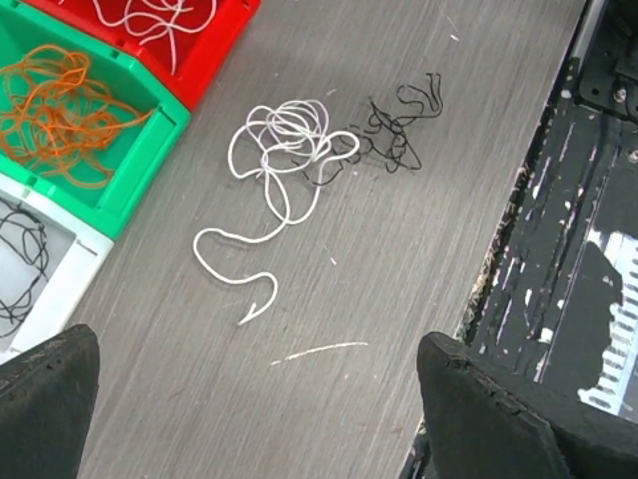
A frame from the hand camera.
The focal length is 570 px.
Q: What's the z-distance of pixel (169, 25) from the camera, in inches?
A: Pixel (169, 25) sits about 19.9 inches away.
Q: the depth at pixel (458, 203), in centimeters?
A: Maybe 49.9 centimeters.
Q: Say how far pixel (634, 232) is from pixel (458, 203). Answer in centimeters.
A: Somewhere around 14.8 centimeters.
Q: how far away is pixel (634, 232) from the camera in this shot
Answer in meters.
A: Maybe 0.504 meters.
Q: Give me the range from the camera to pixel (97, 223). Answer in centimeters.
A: Roughly 41.8 centimeters.
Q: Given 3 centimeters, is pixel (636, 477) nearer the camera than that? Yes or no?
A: No.
